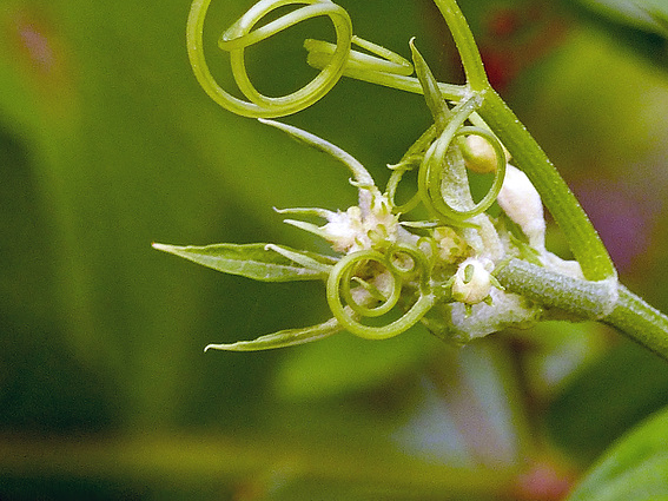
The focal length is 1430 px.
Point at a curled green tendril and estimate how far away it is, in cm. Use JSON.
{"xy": [377, 65], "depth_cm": 10.4}
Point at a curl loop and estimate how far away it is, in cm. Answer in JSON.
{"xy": [378, 289], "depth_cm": 10.4}
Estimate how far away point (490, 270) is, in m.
0.10
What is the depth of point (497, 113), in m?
0.10
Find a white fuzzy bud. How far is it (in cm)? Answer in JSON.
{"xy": [523, 205], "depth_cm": 10.9}
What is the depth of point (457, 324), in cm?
10.4
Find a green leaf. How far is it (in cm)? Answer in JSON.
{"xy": [256, 259], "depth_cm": 10.3}
